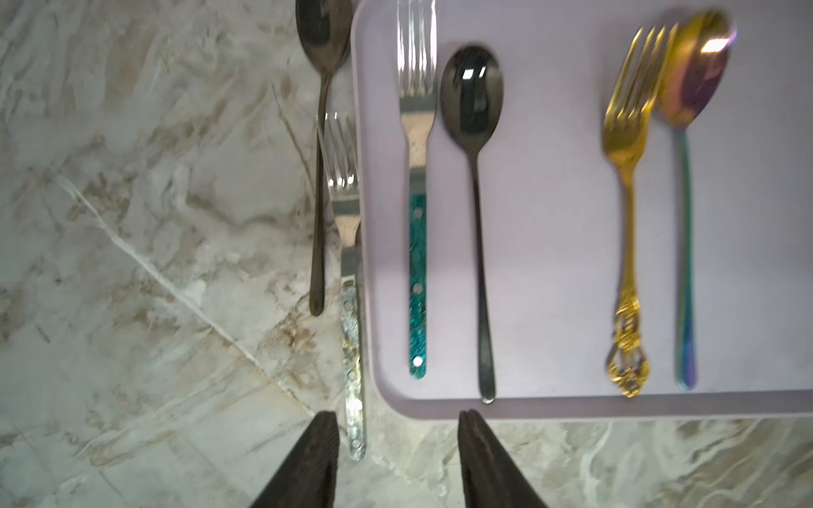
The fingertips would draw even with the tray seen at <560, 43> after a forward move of 17 centimetres.
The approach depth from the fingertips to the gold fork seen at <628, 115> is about 14 centimetres.
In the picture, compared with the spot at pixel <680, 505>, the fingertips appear higher.
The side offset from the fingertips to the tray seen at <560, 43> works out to 10 centimetres to the right.
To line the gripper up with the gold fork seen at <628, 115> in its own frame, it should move 14 centimetres to the right and 9 centimetres up.
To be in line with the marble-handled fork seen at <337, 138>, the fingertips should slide 5 centimetres to the left.
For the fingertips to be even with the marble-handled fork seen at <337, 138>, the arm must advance 15 centimetres.
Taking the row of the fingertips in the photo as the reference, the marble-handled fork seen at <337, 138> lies above it.
